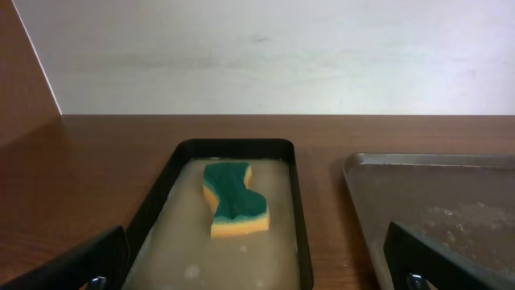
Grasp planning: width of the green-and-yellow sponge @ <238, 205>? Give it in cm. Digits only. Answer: 6.9
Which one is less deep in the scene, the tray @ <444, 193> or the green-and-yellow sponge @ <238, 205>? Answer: green-and-yellow sponge
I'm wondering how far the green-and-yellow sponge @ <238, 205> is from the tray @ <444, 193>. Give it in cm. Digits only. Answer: 28.9
